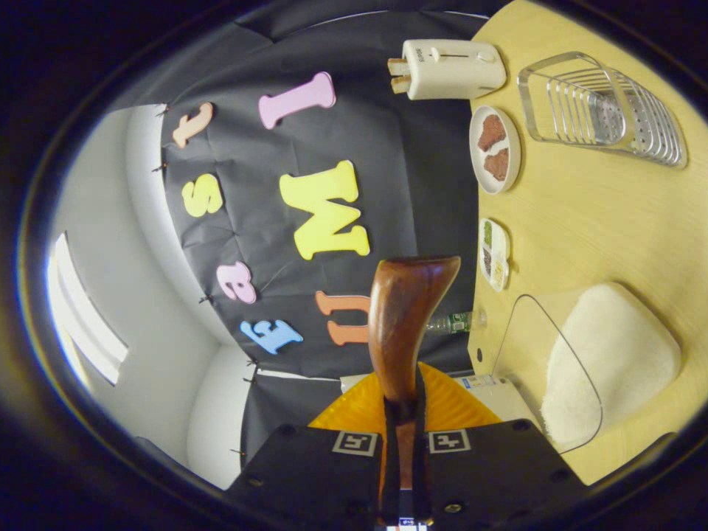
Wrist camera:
Prompt: Identify whichever of point (358, 248) and point (463, 139) lies farther from the camera.
Response: point (358, 248)

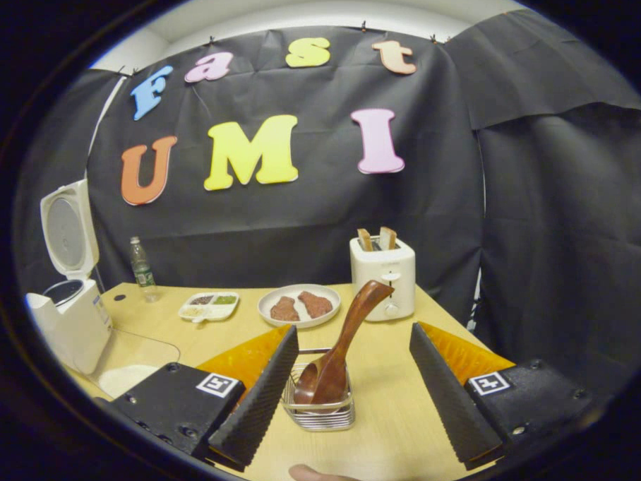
Prompt: Identify whichever of point (443, 133) and point (465, 373) lies farther from the camera.
Response: point (443, 133)

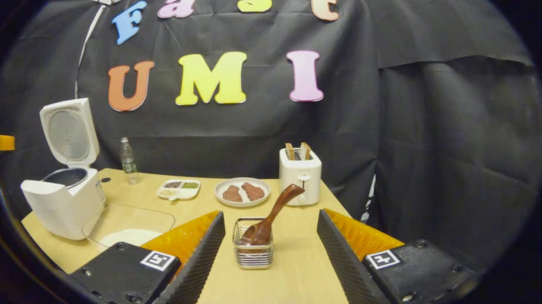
Prompt: Identify whichever of point (162, 201) and point (160, 247) lies farther from the camera.
Response: point (162, 201)

